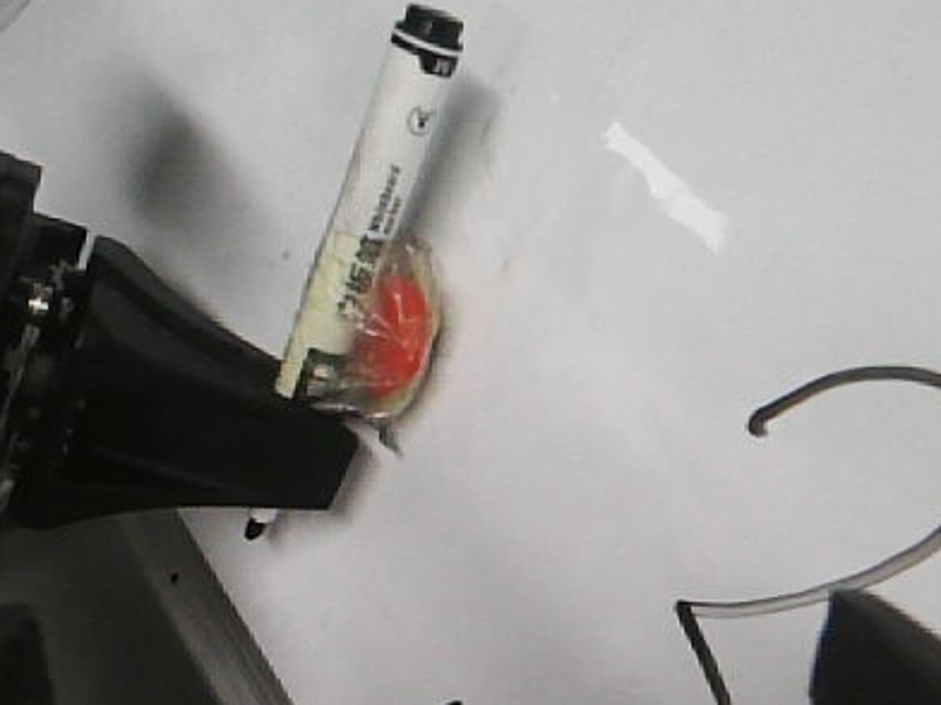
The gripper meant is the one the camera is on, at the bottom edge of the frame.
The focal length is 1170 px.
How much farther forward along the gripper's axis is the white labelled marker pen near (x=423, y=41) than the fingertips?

Around 16.1 cm

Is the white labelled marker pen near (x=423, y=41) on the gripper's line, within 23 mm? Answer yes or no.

No

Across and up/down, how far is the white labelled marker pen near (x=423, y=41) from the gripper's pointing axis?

0.2 cm to the left, 4.8 cm up

